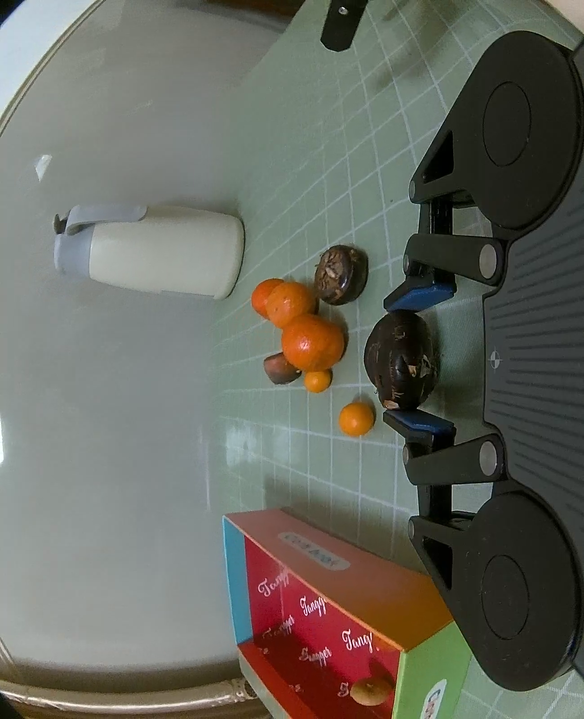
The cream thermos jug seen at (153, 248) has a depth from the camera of 14.8 in.
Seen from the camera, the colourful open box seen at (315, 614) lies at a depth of 9.5 in.
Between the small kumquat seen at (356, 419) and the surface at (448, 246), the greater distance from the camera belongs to the small kumquat seen at (356, 419).
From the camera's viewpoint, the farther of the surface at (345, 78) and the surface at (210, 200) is the surface at (210, 200).
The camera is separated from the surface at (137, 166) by 18.7 in.
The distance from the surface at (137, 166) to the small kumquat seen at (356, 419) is 23.1 in.
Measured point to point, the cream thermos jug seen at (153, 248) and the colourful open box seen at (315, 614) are 17.5 in apart.
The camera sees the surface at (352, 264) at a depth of 8.2 in.
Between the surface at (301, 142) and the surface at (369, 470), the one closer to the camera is the surface at (369, 470).
